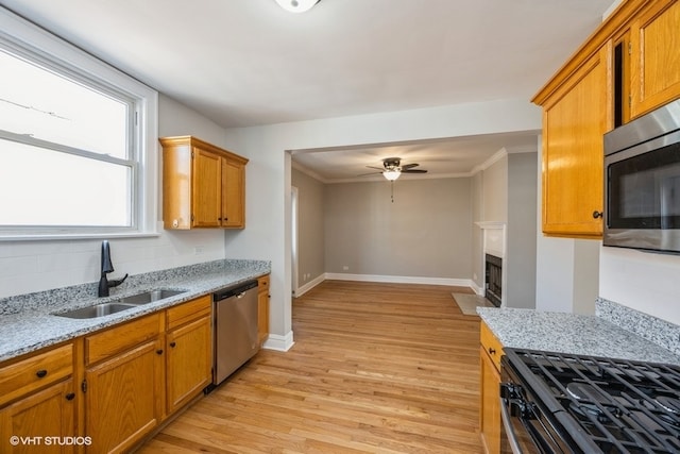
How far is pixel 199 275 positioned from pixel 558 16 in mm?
3595

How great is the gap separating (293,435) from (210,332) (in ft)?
3.45

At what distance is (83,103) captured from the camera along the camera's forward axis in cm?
210

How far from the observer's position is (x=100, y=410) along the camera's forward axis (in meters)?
1.51

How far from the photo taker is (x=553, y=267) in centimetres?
294

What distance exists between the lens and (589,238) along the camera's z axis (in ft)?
4.39

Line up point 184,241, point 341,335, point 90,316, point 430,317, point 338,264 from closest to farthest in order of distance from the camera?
point 90,316, point 184,241, point 341,335, point 430,317, point 338,264

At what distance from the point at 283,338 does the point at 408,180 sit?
4826 mm

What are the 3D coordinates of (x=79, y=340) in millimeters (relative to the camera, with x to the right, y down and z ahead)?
(-1350, 588, 1414)

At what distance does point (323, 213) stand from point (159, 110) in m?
4.81

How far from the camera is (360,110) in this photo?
2889 millimetres

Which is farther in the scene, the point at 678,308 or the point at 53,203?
the point at 53,203

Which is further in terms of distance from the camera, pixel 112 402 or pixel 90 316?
pixel 90 316

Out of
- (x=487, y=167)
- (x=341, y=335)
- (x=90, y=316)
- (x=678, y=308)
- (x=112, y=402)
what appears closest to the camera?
(x=678, y=308)

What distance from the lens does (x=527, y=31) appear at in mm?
1735

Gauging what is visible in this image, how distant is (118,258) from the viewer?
2.24m

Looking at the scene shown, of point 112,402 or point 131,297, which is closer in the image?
point 112,402

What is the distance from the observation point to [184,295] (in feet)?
6.90

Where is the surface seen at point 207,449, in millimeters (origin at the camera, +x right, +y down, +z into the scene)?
(-871, 1462, 1799)

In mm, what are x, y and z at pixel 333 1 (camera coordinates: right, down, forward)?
(-38, -1237, 1500)

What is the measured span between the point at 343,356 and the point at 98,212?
2688 mm

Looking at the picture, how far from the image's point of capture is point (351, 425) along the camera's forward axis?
2020 mm

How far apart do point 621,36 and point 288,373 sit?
3220 mm
